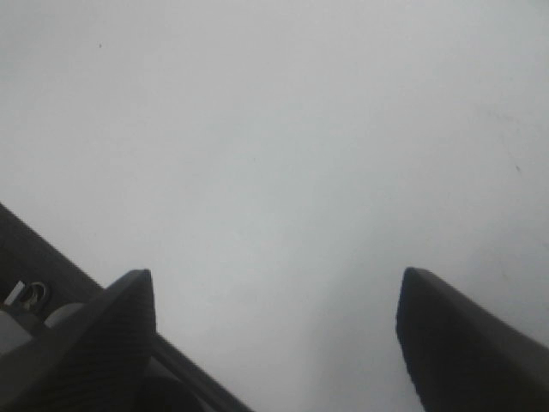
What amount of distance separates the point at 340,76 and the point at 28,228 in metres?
0.245

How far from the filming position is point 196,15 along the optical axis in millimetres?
329

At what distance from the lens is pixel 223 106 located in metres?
0.303

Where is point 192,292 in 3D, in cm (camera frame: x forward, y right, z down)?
(27.2, -5.2, 6.5)

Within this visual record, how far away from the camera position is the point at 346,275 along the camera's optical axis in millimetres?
253

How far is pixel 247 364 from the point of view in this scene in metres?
0.254

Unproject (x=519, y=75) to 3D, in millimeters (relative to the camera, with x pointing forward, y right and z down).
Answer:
(265, 150, -69)

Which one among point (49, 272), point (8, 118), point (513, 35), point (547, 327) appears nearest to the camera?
point (547, 327)

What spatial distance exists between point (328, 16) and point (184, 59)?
0.110 metres

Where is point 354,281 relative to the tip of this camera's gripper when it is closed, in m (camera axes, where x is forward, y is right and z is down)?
(0.131, 0.047, 0.023)

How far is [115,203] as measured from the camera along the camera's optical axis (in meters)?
0.301

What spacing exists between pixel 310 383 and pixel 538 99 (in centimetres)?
21.4

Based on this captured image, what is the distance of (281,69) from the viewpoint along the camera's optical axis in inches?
11.81

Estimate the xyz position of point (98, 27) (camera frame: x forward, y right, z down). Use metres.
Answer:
(0.347, -0.142, -0.130)

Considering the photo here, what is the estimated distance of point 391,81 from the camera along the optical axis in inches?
11.05

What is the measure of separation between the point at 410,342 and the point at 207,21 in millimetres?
284

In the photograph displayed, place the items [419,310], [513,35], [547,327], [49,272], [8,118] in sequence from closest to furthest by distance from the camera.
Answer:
[419,310] → [547,327] → [513,35] → [49,272] → [8,118]

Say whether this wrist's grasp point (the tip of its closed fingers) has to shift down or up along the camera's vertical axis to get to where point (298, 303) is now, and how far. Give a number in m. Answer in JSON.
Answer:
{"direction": "down", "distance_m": 0.037}

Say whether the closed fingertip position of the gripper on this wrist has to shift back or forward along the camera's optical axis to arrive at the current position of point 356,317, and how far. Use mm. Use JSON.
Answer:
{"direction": "forward", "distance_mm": 126}

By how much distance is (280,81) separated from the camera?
29.7cm

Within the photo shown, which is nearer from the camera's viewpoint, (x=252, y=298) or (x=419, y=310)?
(x=419, y=310)

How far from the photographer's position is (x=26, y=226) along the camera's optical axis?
312mm

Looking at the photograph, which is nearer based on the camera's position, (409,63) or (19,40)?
(409,63)

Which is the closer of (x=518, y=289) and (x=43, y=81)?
(x=518, y=289)

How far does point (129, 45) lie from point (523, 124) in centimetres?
28.1

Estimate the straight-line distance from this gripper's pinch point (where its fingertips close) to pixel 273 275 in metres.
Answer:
0.144

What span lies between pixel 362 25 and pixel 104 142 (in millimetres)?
202
